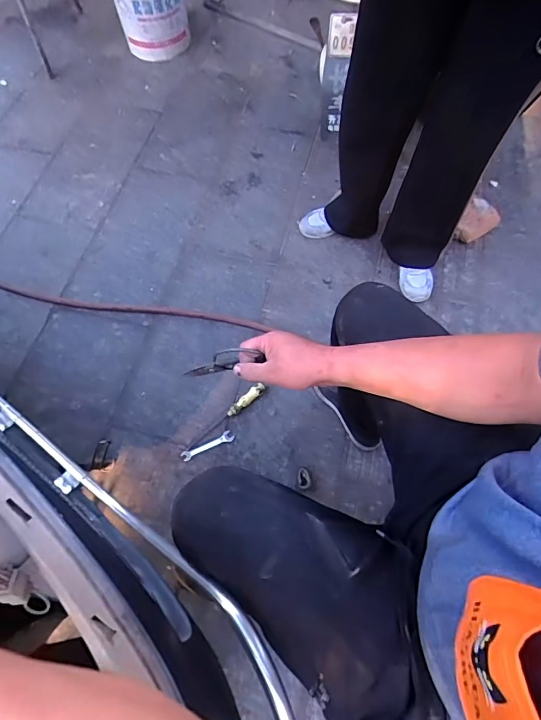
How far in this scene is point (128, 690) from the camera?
239mm

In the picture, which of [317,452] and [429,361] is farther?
[317,452]

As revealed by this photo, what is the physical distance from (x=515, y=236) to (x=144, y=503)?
4.640 ft

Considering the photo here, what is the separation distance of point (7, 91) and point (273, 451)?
195.9cm

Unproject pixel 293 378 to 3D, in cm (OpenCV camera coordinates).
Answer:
(2.9, 2.4, 53.9)

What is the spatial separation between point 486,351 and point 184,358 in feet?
2.90

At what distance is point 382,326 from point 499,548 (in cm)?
35.6

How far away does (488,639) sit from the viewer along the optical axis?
0.23m

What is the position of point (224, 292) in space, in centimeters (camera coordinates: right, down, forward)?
(-13.8, -20.4, 125.6)

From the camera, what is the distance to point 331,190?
4.931 ft

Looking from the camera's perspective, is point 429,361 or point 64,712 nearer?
point 64,712

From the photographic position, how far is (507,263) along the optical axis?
1.33m

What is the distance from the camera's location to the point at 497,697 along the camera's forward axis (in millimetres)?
217

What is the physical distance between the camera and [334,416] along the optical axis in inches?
42.65

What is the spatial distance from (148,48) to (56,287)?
4.282 ft

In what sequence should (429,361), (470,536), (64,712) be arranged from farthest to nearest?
(429,361) → (470,536) → (64,712)

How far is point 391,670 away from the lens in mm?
425

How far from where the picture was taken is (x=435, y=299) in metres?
1.28

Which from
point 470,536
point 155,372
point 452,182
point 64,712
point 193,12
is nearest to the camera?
point 64,712

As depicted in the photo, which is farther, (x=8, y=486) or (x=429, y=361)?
(x=429, y=361)

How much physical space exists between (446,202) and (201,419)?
2.722 ft

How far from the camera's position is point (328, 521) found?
0.53 meters

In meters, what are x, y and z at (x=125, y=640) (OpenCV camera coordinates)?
(-0.115, 0.222, 0.328)
